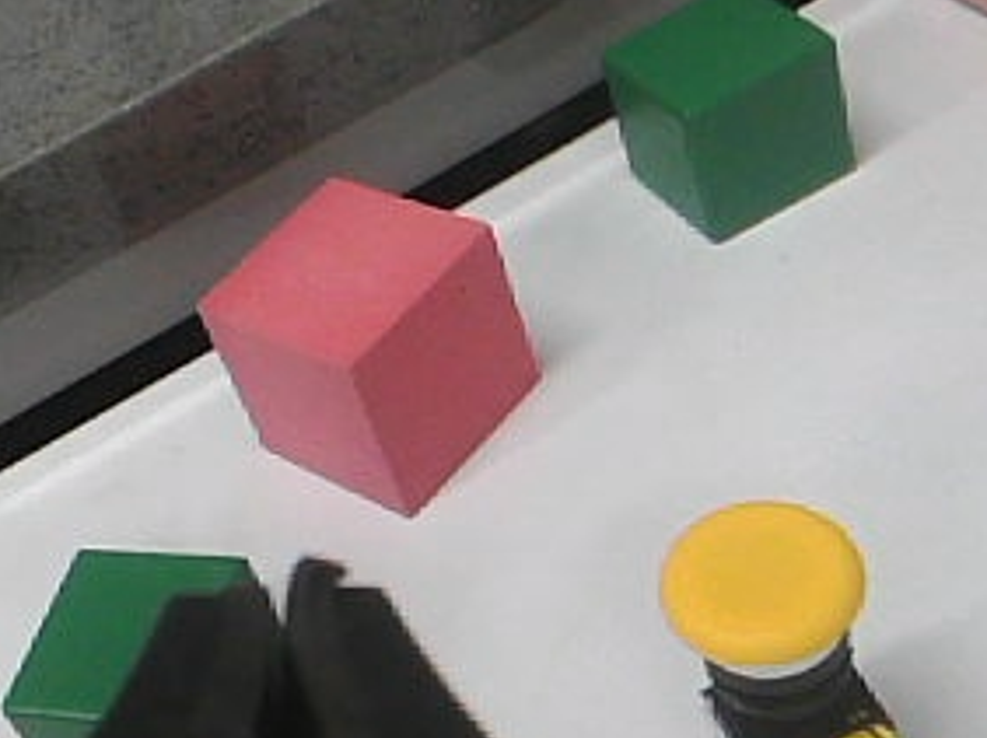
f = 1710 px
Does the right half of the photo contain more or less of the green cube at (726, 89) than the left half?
more
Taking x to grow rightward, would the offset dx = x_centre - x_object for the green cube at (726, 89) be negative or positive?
negative
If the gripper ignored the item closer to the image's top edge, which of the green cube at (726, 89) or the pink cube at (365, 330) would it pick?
the pink cube
